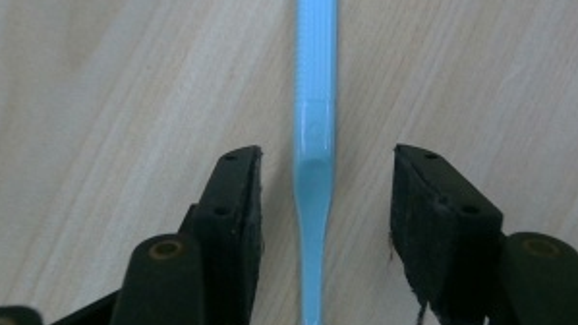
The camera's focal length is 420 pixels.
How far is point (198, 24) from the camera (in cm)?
13.1
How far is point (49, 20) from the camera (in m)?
0.131
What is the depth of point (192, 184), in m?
0.131
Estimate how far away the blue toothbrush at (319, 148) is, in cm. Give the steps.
Physical span ≈ 1.3 cm
Opposite edges: (294, 148), (335, 149)
Span in pixels = √((335 − 294)² + (149 − 148)²) = 41 px
Depth = focal length × physical span ÷ span in pixels = 420 × 1.3 ÷ 41 = 13.3 cm
